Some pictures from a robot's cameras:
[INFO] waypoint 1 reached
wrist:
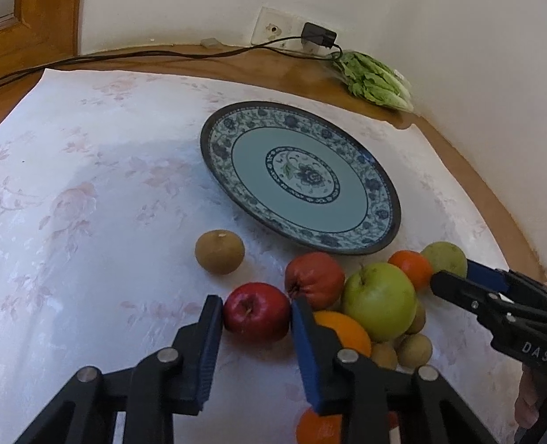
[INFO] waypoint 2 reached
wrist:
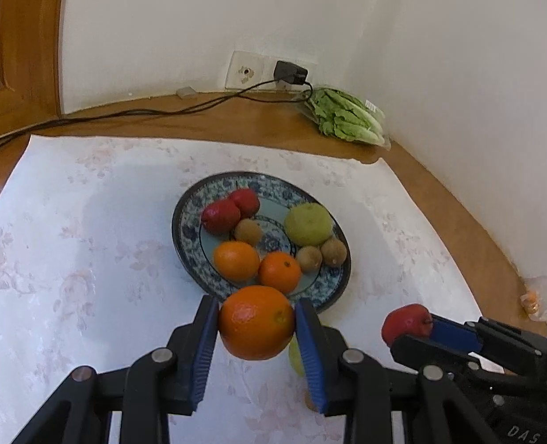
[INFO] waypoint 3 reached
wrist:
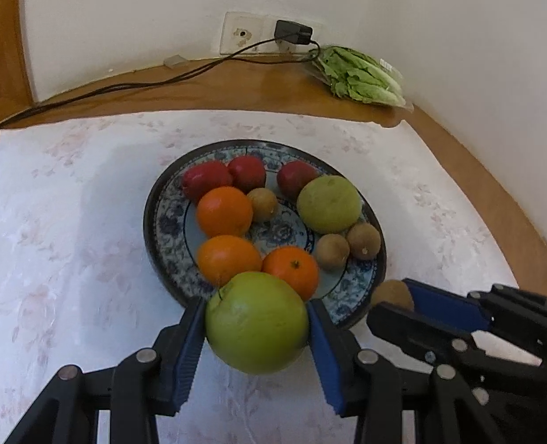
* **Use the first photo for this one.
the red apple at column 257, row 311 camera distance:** 11cm
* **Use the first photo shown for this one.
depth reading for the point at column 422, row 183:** 32cm
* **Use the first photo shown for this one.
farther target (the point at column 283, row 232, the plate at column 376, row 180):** the plate at column 376, row 180
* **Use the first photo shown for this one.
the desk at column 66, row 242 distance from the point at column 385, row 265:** 18cm
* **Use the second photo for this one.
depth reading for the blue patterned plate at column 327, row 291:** 24cm
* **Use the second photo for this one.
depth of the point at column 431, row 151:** 64cm
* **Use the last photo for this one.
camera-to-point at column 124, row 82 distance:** 32cm
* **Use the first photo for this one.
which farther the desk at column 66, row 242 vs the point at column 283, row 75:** the point at column 283, row 75
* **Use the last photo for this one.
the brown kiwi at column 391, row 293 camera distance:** 12cm
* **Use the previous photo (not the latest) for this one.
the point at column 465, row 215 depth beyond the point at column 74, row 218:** 37cm
